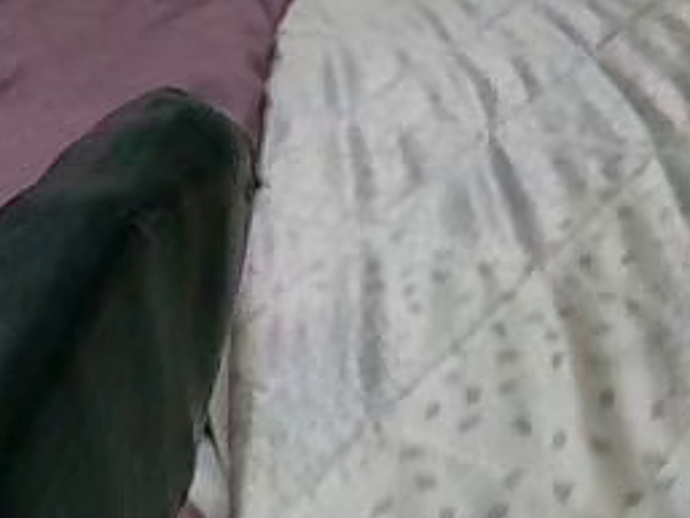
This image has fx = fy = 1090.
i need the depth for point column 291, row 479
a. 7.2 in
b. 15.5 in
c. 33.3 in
b
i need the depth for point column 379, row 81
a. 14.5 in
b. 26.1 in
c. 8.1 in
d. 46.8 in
b
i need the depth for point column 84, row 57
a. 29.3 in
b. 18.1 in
a
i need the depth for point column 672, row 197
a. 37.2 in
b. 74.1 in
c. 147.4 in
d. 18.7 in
d
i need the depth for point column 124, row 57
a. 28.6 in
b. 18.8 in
a
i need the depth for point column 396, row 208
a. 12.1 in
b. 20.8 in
b
